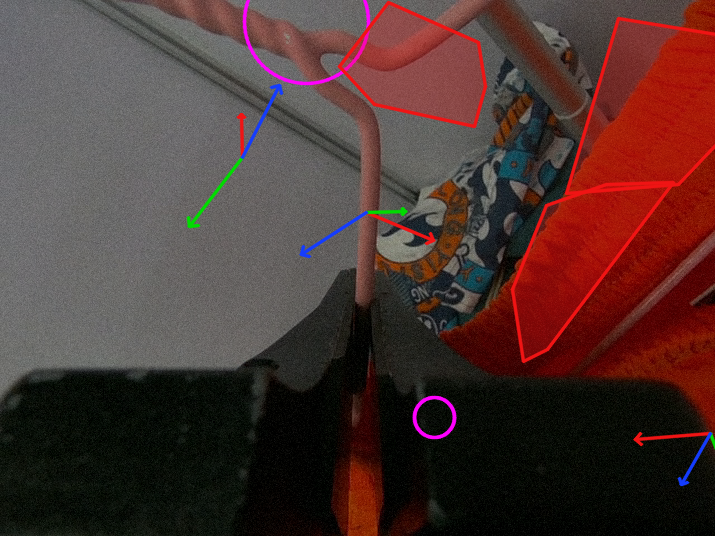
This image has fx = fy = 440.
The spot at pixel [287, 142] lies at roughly 82 cm from the camera.
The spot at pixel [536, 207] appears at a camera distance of 47 cm.
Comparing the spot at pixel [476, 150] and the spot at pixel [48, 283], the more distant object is the spot at pixel [476, 150].
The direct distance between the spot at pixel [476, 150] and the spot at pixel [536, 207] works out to 29 cm.
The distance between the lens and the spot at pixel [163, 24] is 68 cm.
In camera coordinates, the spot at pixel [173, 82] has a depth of 71 cm.
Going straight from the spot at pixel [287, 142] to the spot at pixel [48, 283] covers 45 cm.
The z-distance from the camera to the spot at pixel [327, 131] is 84 cm.
